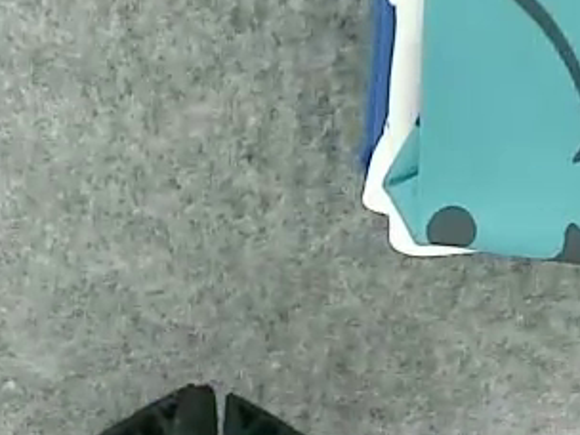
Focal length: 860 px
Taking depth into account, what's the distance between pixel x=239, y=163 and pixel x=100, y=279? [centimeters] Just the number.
4.8
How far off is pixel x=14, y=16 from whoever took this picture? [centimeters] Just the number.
20.2
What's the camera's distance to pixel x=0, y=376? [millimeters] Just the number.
227
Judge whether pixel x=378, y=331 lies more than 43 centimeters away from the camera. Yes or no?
No
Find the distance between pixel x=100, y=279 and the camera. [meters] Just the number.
0.222
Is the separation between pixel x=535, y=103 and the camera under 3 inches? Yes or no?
No
